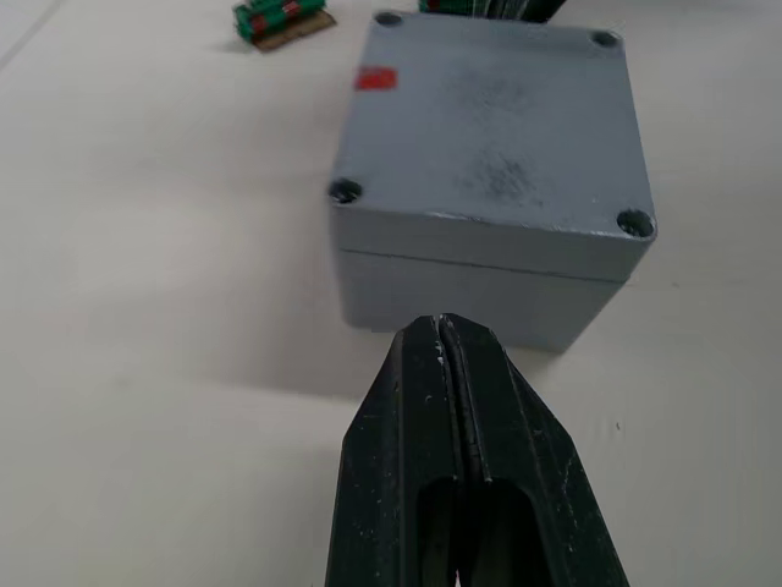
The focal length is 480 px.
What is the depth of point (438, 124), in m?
0.11
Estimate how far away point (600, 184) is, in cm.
10.5
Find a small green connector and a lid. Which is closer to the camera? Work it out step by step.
Small green connector: at (281, 18), depth: about 21.2 cm
Lid: at (488, 124), depth: about 11.3 cm
Compare the depths: 11.3 < 21.2
Answer: lid
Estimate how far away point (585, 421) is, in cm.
12.7
